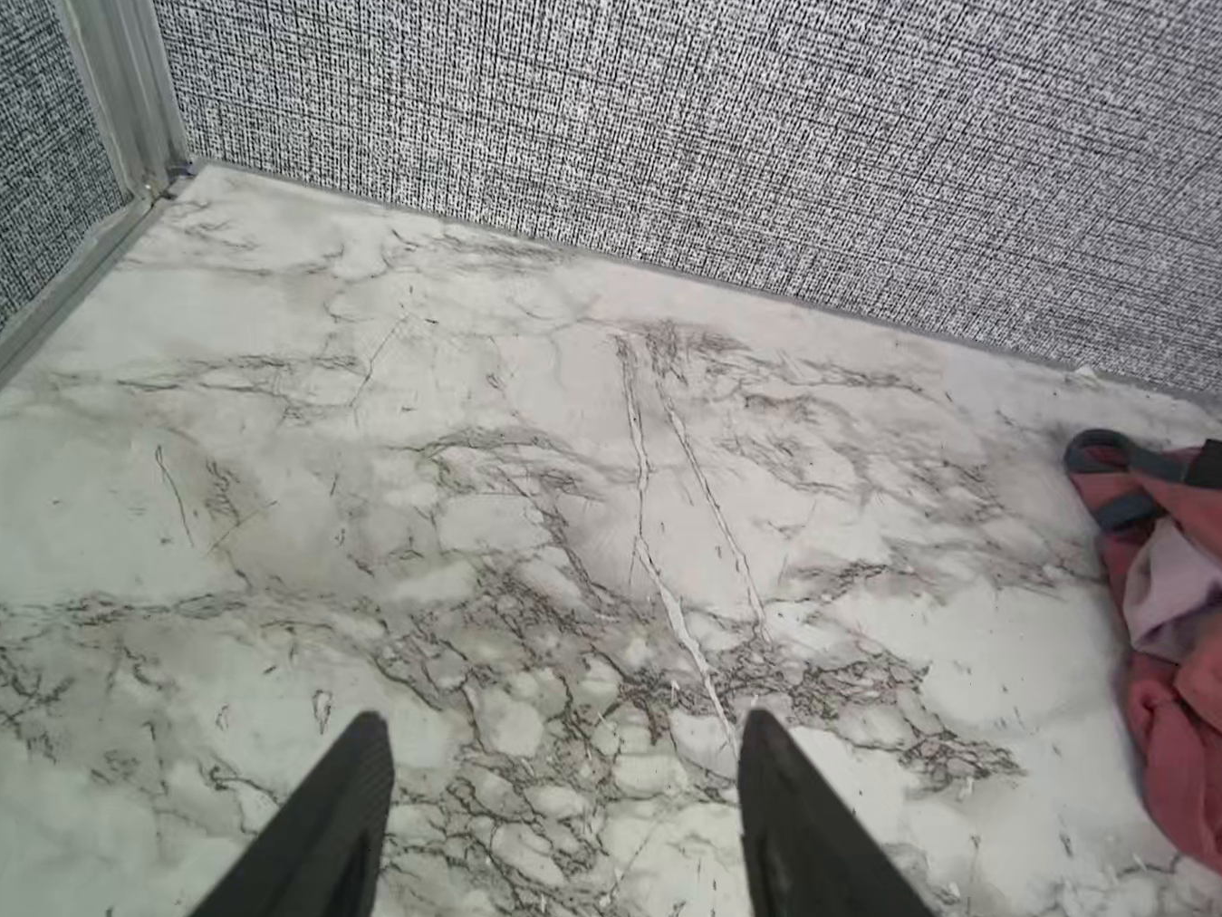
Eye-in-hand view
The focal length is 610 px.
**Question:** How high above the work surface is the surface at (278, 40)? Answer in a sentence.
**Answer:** Measured up from the work surface, the surface at (278, 40) is at 0.080 meters.

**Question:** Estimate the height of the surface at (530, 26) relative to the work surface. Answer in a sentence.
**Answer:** Relative to the work surface, the height of the surface at (530, 26) is 0.128 meters.

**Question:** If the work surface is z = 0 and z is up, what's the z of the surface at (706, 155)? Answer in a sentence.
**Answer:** Measured up from the work surface, the surface at (706, 155) is at 0.075 meters.

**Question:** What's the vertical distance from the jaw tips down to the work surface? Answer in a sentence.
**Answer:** To bring its tips level with the work surface, the hand must descend 0.188 meters.

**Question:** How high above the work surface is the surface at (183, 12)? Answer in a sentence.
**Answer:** Measured up from the work surface, the surface at (183, 12) is at 0.081 meters.

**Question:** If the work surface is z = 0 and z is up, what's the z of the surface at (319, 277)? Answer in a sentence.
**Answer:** Relative to the work surface, the height of the surface at (319, 277) is 0.000 meters.

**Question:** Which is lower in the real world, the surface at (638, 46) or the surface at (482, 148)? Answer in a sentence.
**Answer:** Of the surface at (638, 46) and the surface at (482, 148), the surface at (482, 148) is lower.

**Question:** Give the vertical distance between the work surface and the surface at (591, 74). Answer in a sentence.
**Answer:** Relative to the work surface, the height of the surface at (591, 74) is 0.109 meters.

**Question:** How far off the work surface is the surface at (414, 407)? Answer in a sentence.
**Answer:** Measured up from the work surface, the surface at (414, 407) is at 0.000 meters.

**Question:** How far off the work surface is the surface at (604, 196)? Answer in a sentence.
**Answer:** Measured up from the work surface, the surface at (604, 196) is at 0.025 meters.

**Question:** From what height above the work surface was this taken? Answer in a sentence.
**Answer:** The lens's height over the work surface is 0.291 meters.

